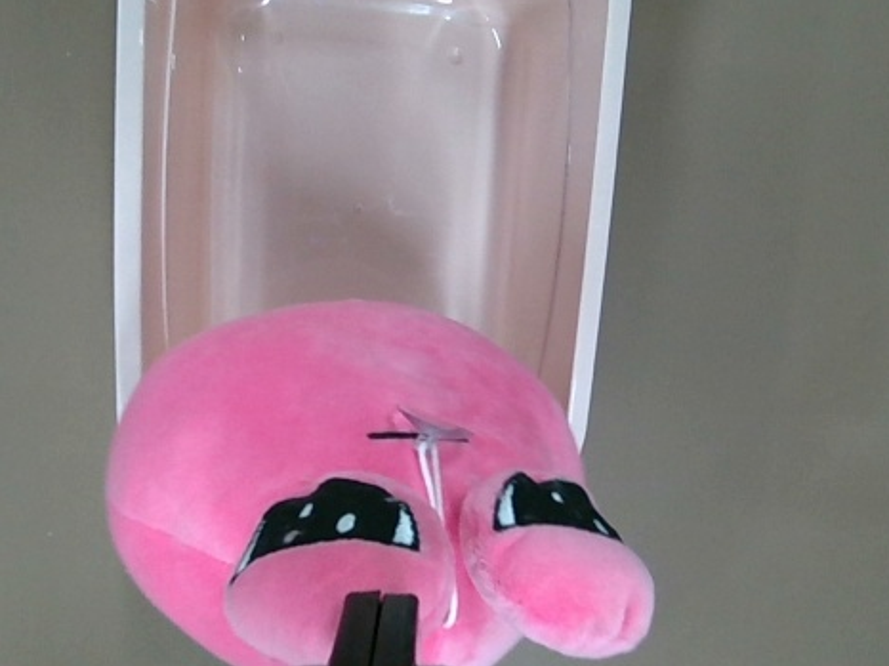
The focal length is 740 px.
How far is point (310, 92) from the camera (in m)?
0.468
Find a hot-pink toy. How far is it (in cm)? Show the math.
Location: (317, 453)
Edges: (107, 495), (580, 483)
Size in pixels = sqrt((580 - 107)^2 + (495 - 483)^2) = 473 px
Real size ≈ 13.6 cm
Distance from the camera = focal length * real size / size in pixels = 740 * 13.6 / 473 = 21.3 cm
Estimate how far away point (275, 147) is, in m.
0.471
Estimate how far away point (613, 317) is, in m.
0.526
